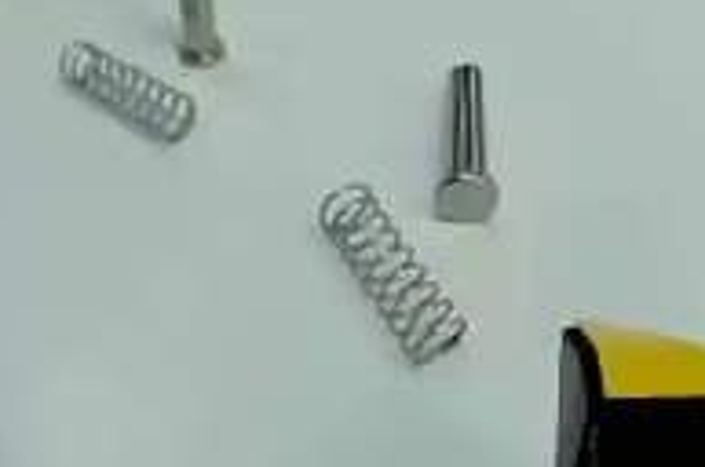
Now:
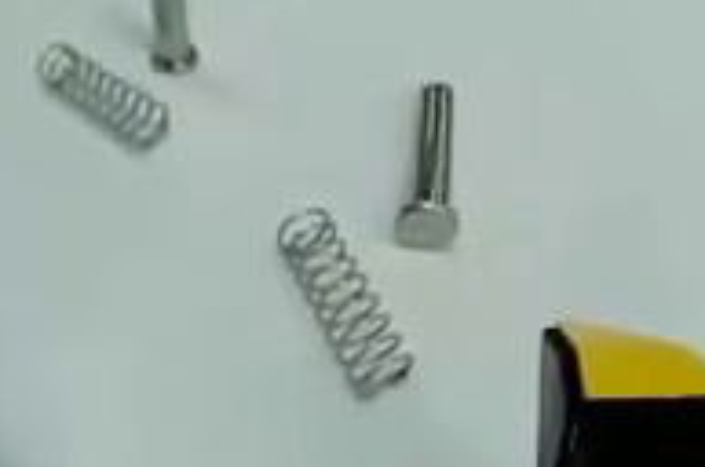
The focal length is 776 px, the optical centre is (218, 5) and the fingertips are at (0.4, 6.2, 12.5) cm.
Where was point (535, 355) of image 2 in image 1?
[555, 355]
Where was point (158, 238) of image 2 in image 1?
[194, 223]
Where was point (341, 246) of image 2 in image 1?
[385, 219]
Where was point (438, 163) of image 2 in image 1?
[472, 139]
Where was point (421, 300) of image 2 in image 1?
[463, 272]
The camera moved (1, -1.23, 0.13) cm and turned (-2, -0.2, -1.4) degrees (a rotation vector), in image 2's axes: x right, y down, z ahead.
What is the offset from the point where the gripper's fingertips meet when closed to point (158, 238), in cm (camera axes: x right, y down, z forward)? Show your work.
Match in image 1: (194, 223)
Lens distortion: small
With the camera's turn undone = (194, 223) rotated by (2, 0.2, 1.4) degrees = (192, 193)
Disparity in y = 193 - 238 = -45 px
Pixels from centre = 193 - 5 = 188 px
Depth = (focal length × move down - pixels from centre × move ahead) / disparity = (776 × (-1.23) - 188 × 0.13) / (-45) = (-954.48 - 24.44) / (-45) = -978.92 / (-45) = 21.8 cm
Right of the camera ≈ -1.7 cm
Down from the camera ≈ 6.8 cm
Offset = (right, down, depth) - fingertips = (-1.7, 6.8, 21.8) - (0.4, 6.2, 12.5) = (-2.1, 0.6, 9.3) cm
Would closing now pinch that exact spot? no
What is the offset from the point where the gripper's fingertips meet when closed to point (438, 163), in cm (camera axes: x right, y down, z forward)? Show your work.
Match in image 1: (472, 139)
Lens distortion: small
With the camera's turn undone = (472, 139) rotated by (2, 0.2, 1.4) degrees = (471, 118)
Disparity in y = 118 - 163 = -45 px
Pixels from centre = 118 - 5 = 113 px
Depth = (focal length × move down - pixels from centre × move ahead) / disparity = (776 × (-1.23) - 113 × 0.13) / (-45) = (-954.48 - 14.69) / (-45) = -969.17 / (-45) = 21.5 cm
Right of the camera ≈ 6.3 cm
Down from the camera ≈ 4.6 cm
Offset = (right, down, depth) - fingertips = (6.3, 4.6, 21.5) - (0.4, 6.2, 12.5) = (5.9, -1.6, 9.0) cm
Would closing now pinch that exact spot? no
